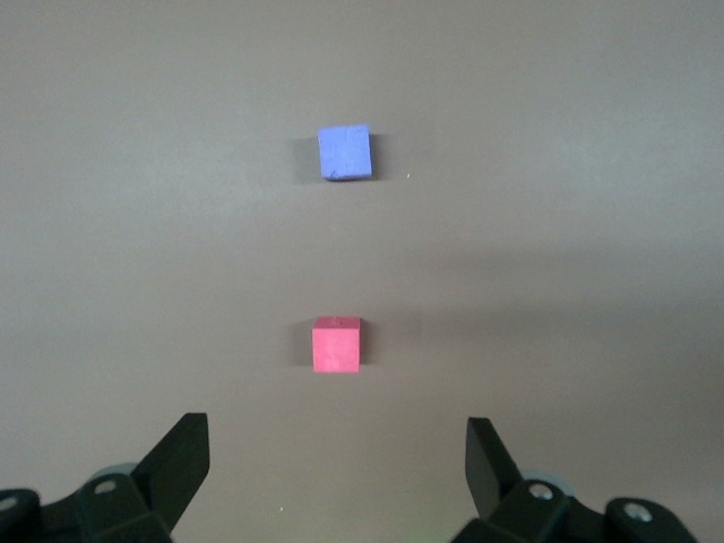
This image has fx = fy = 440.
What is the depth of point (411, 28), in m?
0.56
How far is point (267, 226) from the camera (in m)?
0.60
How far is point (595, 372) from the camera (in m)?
0.63
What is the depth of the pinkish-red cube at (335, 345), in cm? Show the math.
Actual span: about 6.3 cm
Edge pixels: (311, 345), (360, 345)
Apparent span = 360 - 311 = 49 px
Depth = focal length * actual span / apparent span = 440 * 6.3 / 49 = 56.6 cm
